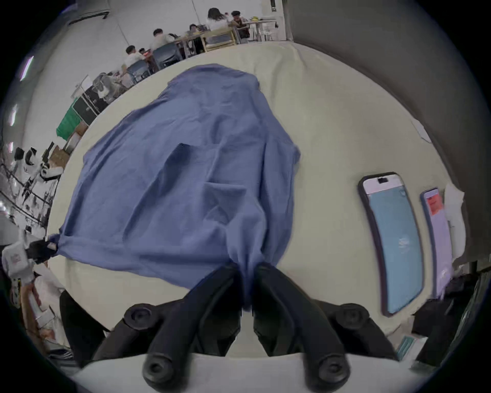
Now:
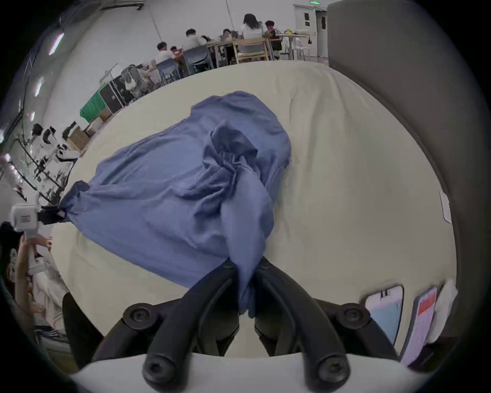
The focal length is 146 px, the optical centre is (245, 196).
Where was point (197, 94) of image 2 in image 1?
[170, 79]
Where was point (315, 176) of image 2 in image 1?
[278, 103]
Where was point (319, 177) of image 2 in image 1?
[281, 104]
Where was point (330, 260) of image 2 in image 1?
[307, 157]
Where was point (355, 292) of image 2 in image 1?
[346, 186]
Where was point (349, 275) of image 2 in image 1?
[332, 169]
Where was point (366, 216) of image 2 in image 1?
[333, 125]
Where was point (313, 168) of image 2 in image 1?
[276, 100]
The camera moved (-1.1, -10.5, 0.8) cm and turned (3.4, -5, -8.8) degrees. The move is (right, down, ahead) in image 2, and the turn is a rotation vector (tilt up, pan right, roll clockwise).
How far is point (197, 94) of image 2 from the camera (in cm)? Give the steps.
In image 1: (170, 79)
Lens distortion: too large to triangulate
Depth ≈ 50.1 cm
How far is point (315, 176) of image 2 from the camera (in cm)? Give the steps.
In image 1: (278, 103)
Lens distortion: too large to triangulate
Depth ≈ 21.2 cm
